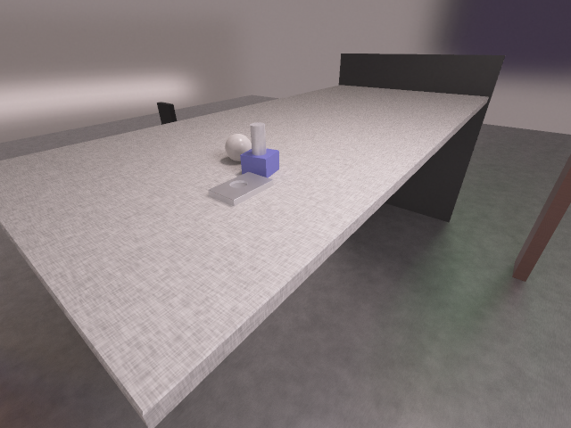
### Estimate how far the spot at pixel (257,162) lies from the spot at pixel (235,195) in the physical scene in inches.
approximately 4.7 in

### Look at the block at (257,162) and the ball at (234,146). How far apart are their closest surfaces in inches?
approximately 0.9 in

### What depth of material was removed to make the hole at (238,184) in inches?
approximately 0.2 in

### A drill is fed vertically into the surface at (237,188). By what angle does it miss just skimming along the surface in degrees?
approximately 83°

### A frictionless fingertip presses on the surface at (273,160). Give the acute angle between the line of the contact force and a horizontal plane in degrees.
approximately 1°

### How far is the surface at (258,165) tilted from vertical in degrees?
approximately 0°

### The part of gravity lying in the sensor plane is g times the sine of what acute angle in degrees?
approximately 59°

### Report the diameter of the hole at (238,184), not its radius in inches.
approximately 1.4 in

